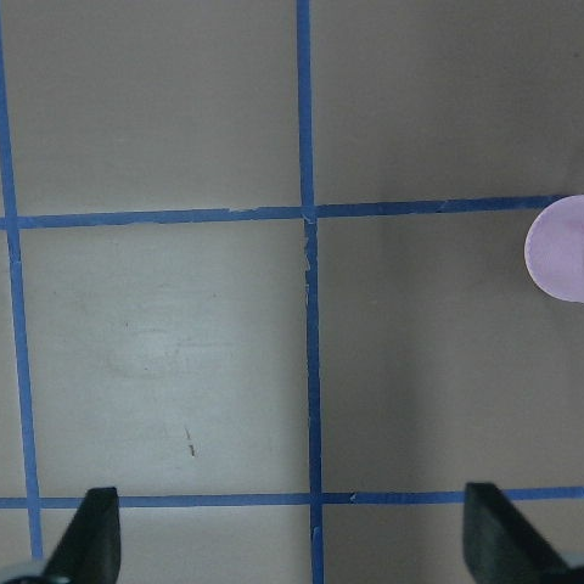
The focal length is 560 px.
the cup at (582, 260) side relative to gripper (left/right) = right
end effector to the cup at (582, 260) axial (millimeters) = 209
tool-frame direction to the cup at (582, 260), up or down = up
